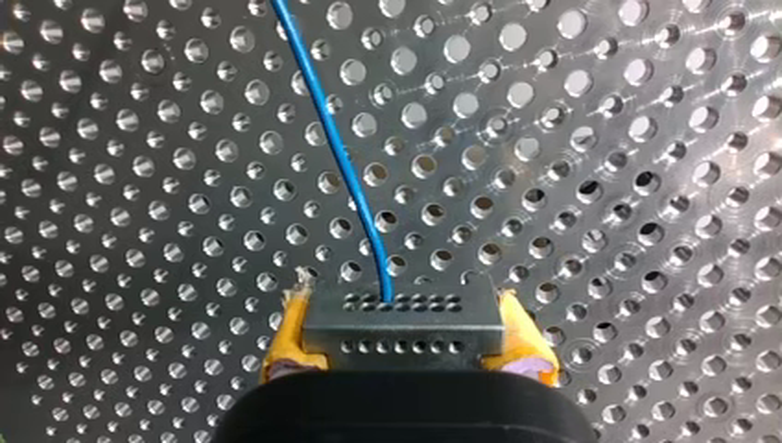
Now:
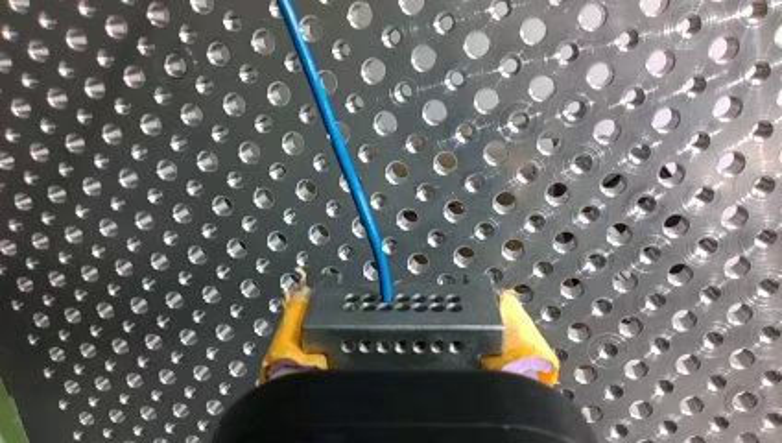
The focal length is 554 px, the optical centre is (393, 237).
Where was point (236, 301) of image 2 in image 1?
[213, 300]
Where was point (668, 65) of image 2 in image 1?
[646, 74]
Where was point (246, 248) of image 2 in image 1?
[223, 246]
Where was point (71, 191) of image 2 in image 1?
[45, 185]
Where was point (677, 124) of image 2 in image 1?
[654, 133]
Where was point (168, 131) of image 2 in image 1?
[145, 128]
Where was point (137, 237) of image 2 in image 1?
[113, 233]
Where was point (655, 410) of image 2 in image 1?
[628, 414]
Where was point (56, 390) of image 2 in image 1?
[29, 385]
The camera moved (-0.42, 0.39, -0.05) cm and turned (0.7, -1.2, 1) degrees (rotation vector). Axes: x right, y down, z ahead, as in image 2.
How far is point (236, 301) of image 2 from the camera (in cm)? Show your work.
Same point in image 1: (213, 300)
Lens distortion: small
Corrected for the turn = (213, 300) rotated by (-0.7, 1.2, -1) degrees = (227, 309)
Parallax in x = 227 - 236 = -9 px, too small to triangulate
Depth ≈ 25.9 cm
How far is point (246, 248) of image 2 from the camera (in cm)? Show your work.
Same point in image 1: (223, 246)
Lens distortion: small
Corrected for the turn = (223, 246) rotated by (-0.7, 1.2, -1) degrees = (236, 256)
Parallax in x = 236 - 246 = -10 px
Pixels from centre = 236 - 393 = -157 px
Depth = (focal length × move right - pixels from centre × move ahead) / parallax = (554 × (-0.42) - (-157) × (-0.05)) / (-10) = (-232.68 - 7.85) / (-10) = -240.53 / (-10) = 24.1 cm
